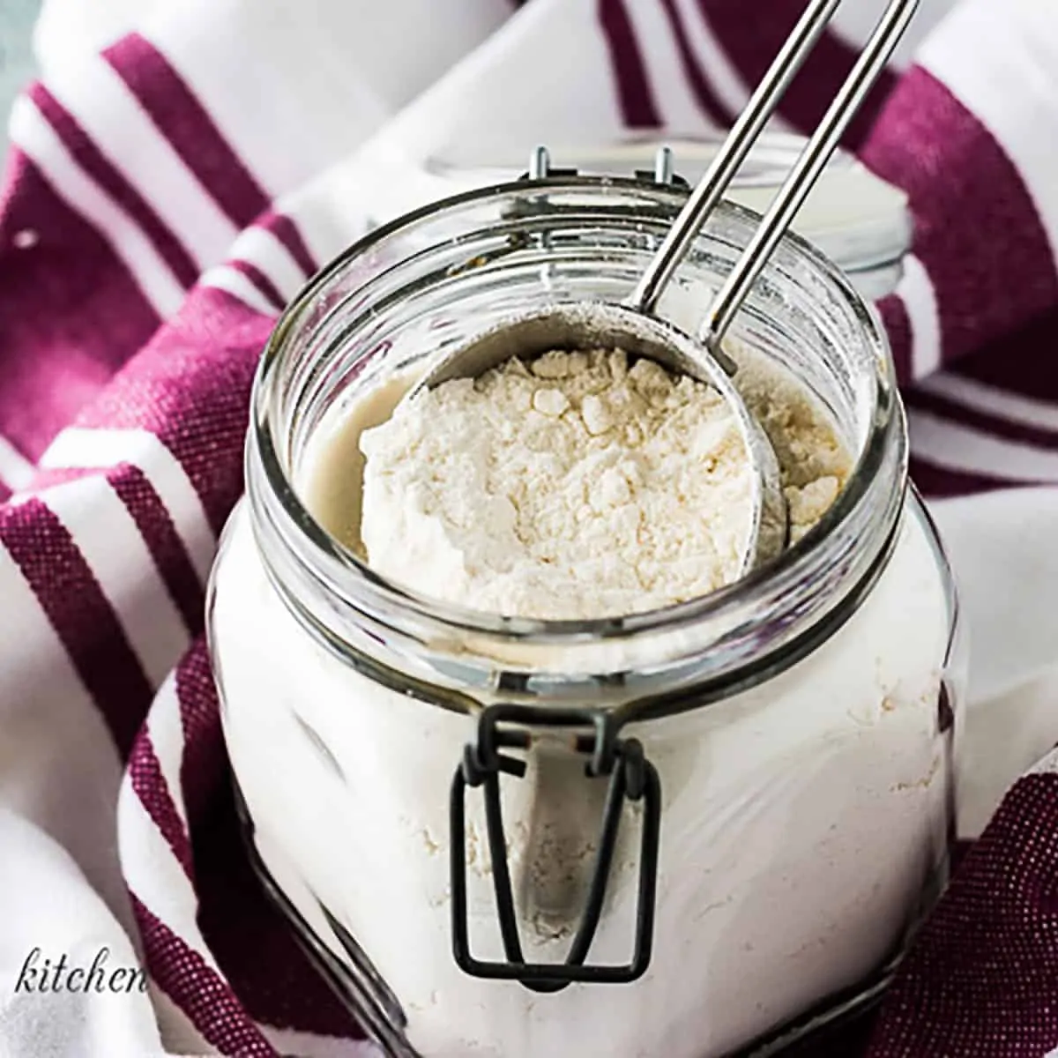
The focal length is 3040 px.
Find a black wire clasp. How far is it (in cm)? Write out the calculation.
Location: (619, 788)
Endpoints: (555, 710), (555, 989)
Size in pixels = 989 − 710 = 279 px
Actual size ≈ 4.3 cm
Distance from the camera = focal length × actual size / size in pixels = 3040 × 4.3 / 279 = 46.9 cm
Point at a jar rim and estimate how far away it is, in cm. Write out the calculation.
Location: (565, 630)
Endpoints: (248, 466), (904, 450)
Size in pixels = √((904 − 248)² + (466 − 450)²) = 656 px
Actual size ≈ 10.2 cm
Distance from the camera = focal length × actual size / size in pixels = 3040 × 10.2 / 656 = 47.3 cm
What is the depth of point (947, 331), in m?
0.664
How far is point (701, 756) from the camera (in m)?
0.484
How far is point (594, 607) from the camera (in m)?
0.483
